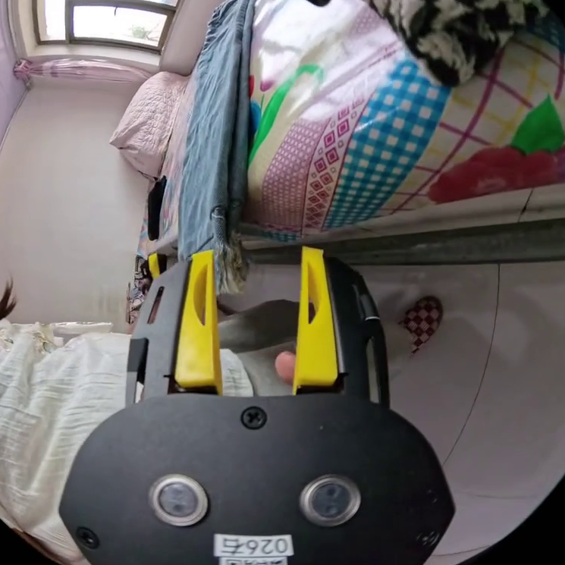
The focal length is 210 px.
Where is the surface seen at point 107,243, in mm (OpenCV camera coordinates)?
(-1821, -358, 1737)

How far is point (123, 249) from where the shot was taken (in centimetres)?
184.9

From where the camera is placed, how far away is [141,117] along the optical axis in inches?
48.94

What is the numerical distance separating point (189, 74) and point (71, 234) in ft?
6.75

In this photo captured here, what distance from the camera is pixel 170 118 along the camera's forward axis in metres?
1.37

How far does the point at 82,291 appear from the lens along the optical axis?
164.5 cm

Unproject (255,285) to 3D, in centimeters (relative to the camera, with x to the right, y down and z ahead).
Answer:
(-20.9, 2.4, 164.0)

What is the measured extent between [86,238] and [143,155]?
3.520ft

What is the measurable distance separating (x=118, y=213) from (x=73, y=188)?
603mm

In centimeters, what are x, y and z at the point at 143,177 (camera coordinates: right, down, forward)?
(-148.4, -109.9, 180.7)

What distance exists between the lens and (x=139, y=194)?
1.83 m

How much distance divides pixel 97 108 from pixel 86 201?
112.0 cm

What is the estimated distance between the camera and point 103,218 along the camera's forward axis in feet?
5.45

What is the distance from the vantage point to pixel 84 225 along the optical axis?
5.087ft

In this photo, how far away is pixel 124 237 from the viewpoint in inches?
72.35

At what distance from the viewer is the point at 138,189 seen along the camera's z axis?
1.81 metres

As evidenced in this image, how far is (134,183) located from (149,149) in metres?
0.58

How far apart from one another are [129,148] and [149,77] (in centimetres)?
88.9
